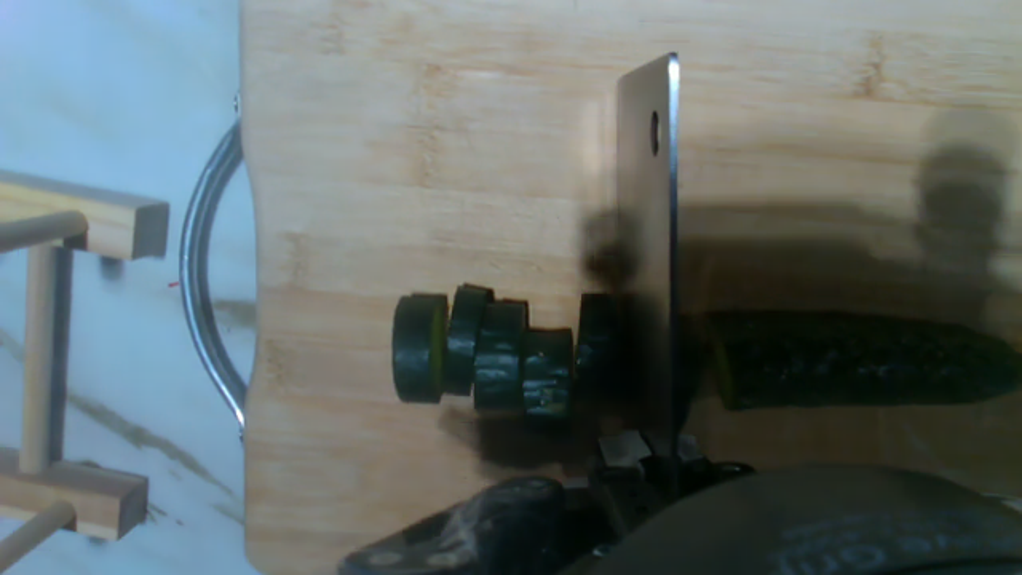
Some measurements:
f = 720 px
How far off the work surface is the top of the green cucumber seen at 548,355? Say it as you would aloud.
two inches
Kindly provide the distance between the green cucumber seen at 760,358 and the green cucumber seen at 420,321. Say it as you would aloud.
four inches
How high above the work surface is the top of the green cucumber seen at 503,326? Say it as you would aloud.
two inches
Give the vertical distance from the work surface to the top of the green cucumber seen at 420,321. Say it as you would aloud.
two inches
